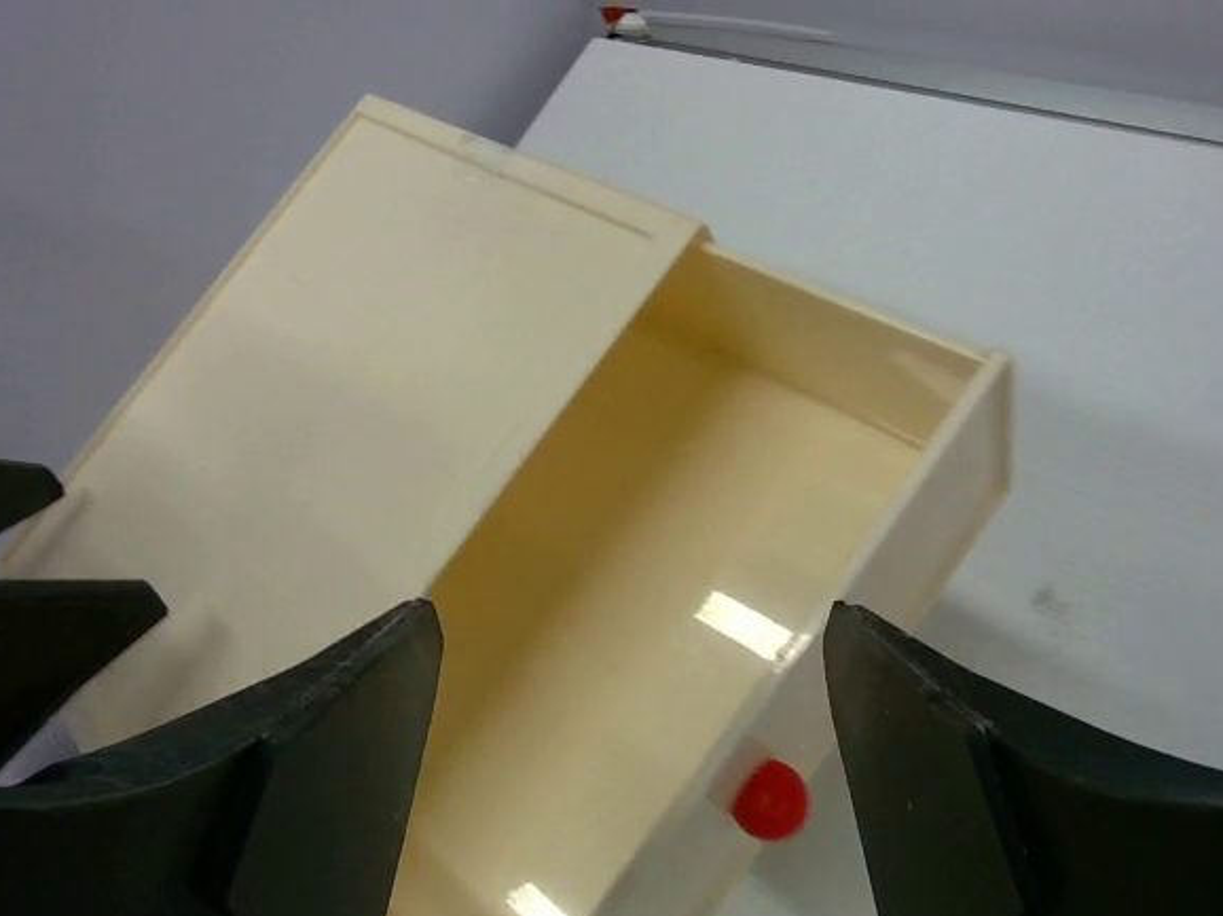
[INFO] the knob observed depth: 20.1cm.
[INFO] the knob width across: 1.9cm.
[INFO] the drawer camera depth: 27.6cm.
